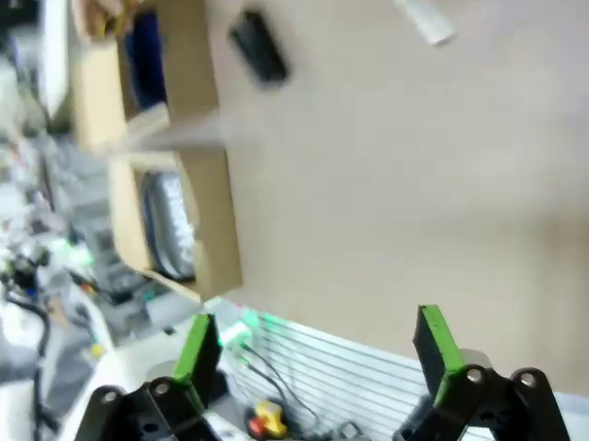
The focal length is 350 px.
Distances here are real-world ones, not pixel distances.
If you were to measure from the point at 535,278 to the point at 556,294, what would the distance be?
0.028m

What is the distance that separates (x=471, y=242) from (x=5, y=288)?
3.188 feet

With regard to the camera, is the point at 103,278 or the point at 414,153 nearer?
the point at 414,153

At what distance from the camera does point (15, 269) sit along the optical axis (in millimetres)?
676

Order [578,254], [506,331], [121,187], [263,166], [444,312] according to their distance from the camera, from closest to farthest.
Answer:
[578,254] < [506,331] < [444,312] < [263,166] < [121,187]

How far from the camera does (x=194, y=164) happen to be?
49.6cm

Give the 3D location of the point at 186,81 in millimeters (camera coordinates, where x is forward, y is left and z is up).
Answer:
(468, 156, 201)

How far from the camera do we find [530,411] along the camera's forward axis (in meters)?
0.072

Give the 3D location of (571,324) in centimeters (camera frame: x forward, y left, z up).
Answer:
(25.3, -26.5, -9.8)

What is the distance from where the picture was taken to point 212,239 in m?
0.530

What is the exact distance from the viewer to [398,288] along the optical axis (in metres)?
0.383

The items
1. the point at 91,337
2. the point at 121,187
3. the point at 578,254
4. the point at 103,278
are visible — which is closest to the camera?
the point at 578,254

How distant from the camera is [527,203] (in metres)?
0.265

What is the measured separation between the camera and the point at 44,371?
0.668m

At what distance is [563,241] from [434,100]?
0.175m

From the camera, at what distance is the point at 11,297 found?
66.7 cm

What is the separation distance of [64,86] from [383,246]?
1.485m

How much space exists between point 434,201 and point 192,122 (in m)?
0.423

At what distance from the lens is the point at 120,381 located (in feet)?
1.983

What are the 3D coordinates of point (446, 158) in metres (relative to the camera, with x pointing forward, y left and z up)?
(0.308, -0.143, 0.059)

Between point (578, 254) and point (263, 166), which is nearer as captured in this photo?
point (578, 254)

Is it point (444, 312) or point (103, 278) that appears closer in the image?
point (444, 312)

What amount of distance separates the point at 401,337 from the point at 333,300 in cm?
10.4
